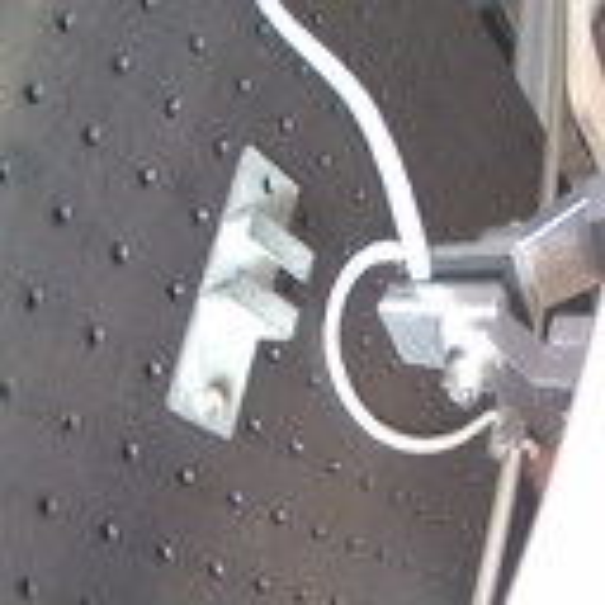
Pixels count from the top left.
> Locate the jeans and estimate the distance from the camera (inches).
jeans not visible
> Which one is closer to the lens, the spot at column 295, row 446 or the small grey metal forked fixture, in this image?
the small grey metal forked fixture
